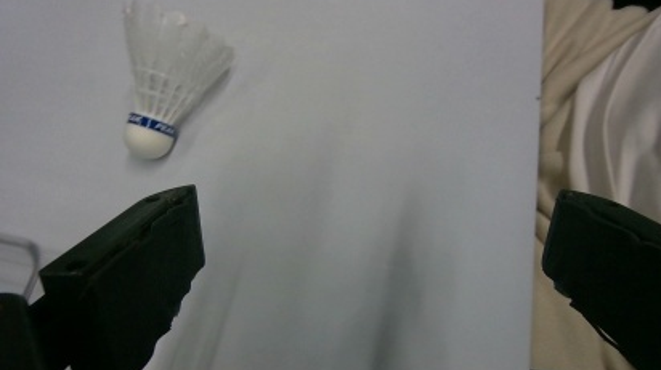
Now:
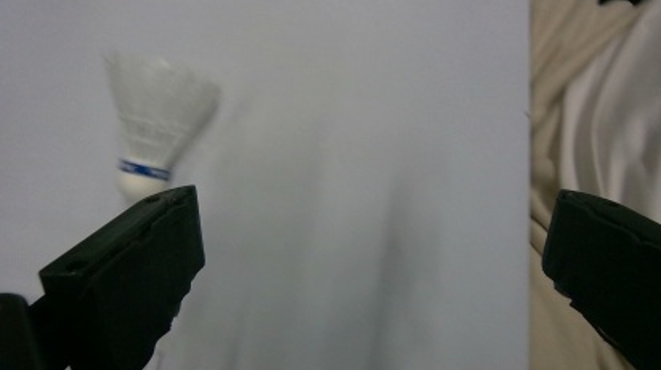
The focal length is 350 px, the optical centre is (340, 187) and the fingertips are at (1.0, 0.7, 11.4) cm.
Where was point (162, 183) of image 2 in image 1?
[171, 140]
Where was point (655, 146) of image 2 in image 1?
out of view
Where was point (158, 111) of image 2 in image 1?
[170, 64]
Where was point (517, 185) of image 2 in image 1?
[525, 183]
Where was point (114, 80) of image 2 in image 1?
[130, 29]
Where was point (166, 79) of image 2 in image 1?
[180, 31]
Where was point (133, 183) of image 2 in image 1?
[142, 136]
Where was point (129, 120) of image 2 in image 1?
[141, 72]
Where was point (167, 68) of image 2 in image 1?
[183, 20]
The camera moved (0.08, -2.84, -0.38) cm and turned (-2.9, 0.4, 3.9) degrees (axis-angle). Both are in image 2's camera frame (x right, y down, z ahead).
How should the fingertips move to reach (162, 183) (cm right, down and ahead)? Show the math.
Same point in image 1: (171, 140)
Lens distortion: small
Without the rotation = (171, 140) rotated by (2.9, -0.4, -3.9) degrees = (163, 134)
Disparity in y = 134 - 183 = -49 px
Pixels from centre = 134 - 187 = -53 px
Depth = (focal length * move down - pixels from centre * move ahead) / disparity = (350 * (-2.84) - (-53) * (-0.38)) / (-49) = (-994 - 20.14) / (-49) = -1014.14 / (-49) = 20.7 cm
Right of the camera = (x - centre x) * depth / focal length = (162 - 340) * 20.7 / 350 = -10.5 cm
Down from the camera = (y - centre y) * depth / focal length = (183 - 187) * 20.7 / 350 = -0.2 cm
Offset = (right, down, depth) - fingertips = (-10.5, -0.2, 20.7) - (1.0, 0.7, 11.4) = (-11.5, -0.9, 9.3) cm
Between the fingers? no
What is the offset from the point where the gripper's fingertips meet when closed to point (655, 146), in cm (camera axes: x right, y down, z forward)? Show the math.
Same point in image 1: out of view, so can't triangulate
Depth ~ 21.0 cm
Right of the camera ~ 19.1 cm
Down from the camera ~ -2.5 cm
Offset = (right, down, depth) - fingertips = (19.1, -2.5, 21.0) - (1.0, 0.7, 11.4) = (18.1, -3.2, 9.6) cm
Between the fingers? no
